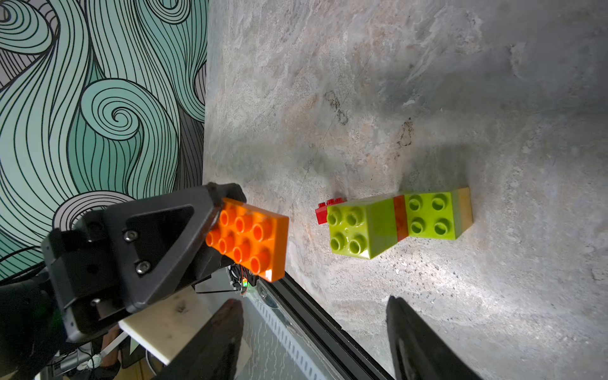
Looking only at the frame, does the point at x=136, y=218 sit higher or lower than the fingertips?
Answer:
higher
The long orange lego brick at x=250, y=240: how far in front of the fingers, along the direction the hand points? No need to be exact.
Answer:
3 cm
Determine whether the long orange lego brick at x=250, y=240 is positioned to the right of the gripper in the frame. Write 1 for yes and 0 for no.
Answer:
0
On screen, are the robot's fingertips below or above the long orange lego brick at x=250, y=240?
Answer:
below
